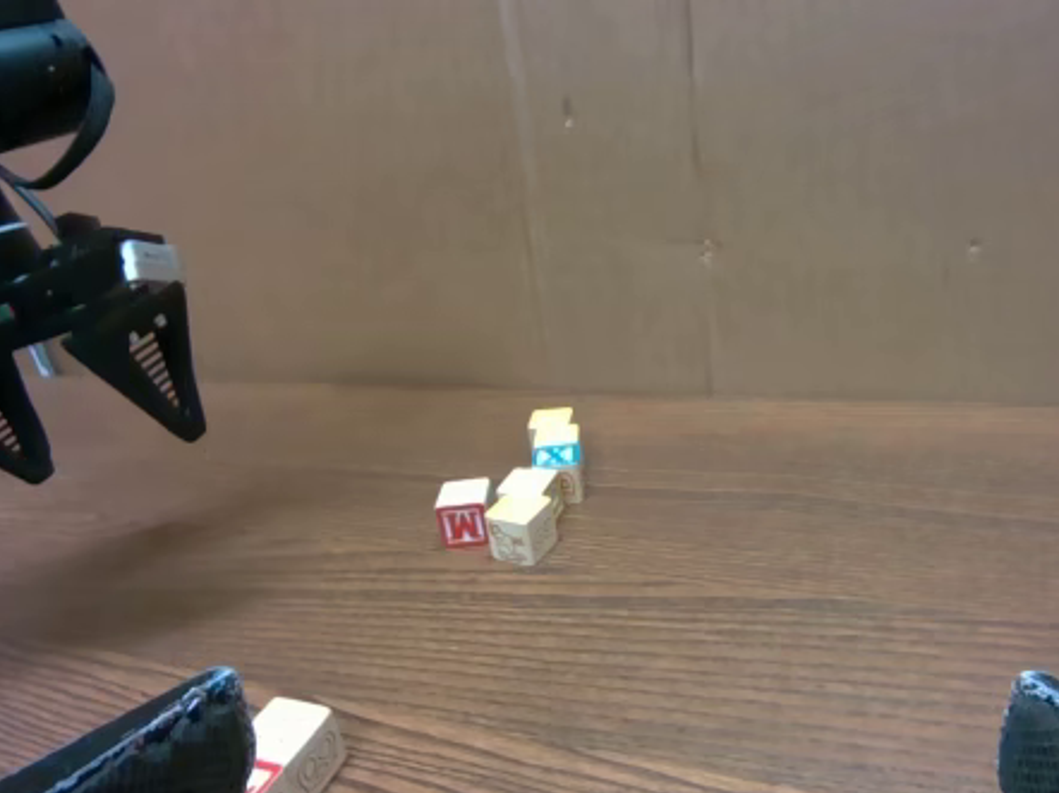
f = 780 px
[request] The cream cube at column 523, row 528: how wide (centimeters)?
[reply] 3.8 cm
